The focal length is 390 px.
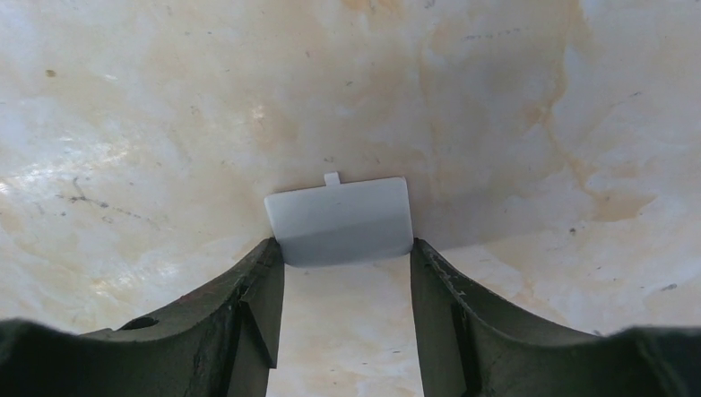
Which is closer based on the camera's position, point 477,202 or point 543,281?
point 477,202

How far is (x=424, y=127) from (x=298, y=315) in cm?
10.5

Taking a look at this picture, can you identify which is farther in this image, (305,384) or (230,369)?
(305,384)

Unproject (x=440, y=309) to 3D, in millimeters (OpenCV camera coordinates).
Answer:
(22, 27, 93)

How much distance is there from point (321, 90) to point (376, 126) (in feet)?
0.07

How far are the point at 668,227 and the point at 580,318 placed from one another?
0.06 meters

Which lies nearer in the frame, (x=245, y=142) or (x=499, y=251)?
(x=245, y=142)

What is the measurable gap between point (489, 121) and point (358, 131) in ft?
0.14

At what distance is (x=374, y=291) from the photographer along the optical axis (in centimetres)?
16.7

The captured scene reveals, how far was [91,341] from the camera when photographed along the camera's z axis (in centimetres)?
4.1

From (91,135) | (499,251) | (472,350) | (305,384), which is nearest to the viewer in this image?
(472,350)

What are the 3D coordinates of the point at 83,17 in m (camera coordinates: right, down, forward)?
(-0.073, -0.049, 0.105)

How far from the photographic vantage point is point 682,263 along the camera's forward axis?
0.15 metres

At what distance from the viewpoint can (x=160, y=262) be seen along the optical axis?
0.523ft

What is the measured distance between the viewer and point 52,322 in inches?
7.25

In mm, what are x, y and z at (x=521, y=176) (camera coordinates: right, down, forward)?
(58, -7, 131)

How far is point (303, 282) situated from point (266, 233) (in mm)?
29

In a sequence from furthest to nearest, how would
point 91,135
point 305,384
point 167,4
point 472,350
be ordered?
point 305,384, point 91,135, point 167,4, point 472,350

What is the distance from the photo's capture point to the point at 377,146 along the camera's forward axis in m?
0.13

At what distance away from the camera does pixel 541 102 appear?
0.12 meters

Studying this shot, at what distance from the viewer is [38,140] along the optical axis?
0.13 meters

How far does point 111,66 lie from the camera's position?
11.3cm

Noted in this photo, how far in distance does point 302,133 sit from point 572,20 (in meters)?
0.08
